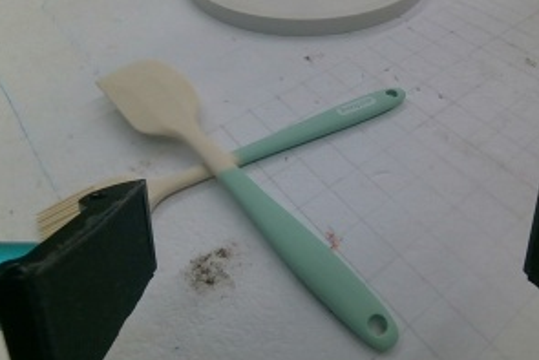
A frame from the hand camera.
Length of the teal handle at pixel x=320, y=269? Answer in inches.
4.2 inches
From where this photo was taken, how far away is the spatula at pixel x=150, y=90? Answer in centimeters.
22.1 centimeters
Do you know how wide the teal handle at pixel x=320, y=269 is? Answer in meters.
0.017 meters
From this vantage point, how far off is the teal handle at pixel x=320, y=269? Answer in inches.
6.4 inches
